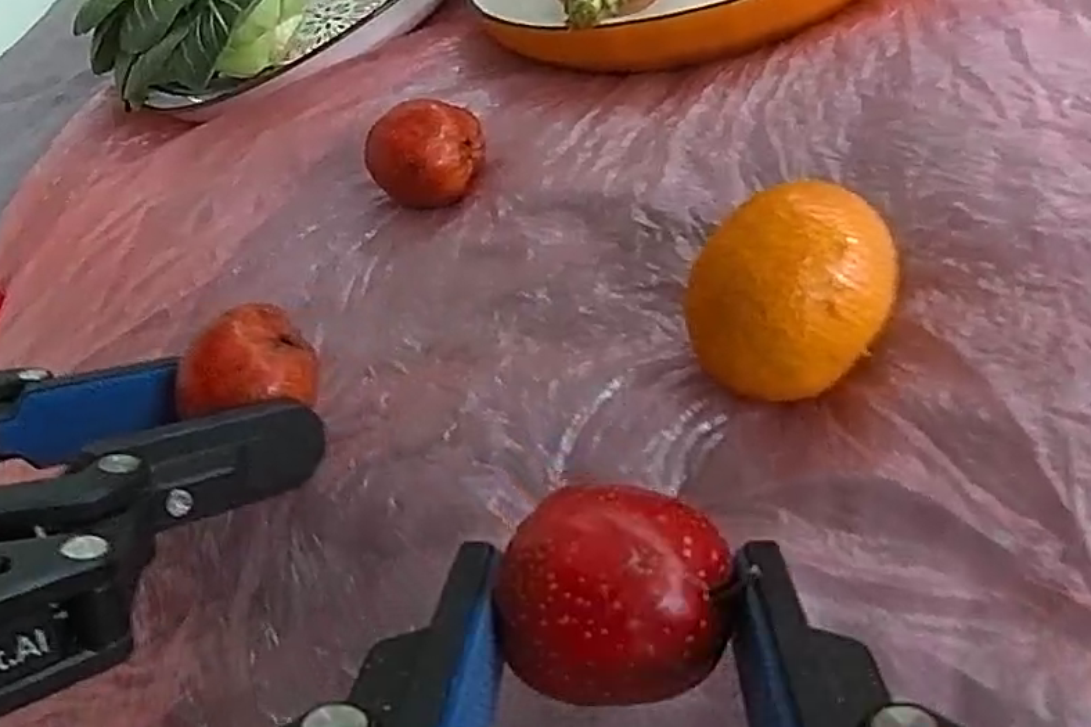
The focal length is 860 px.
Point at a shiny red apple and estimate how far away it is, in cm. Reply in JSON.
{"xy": [615, 614], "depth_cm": 10.3}
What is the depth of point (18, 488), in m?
0.11
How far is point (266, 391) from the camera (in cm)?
16.3
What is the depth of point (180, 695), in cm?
15.4
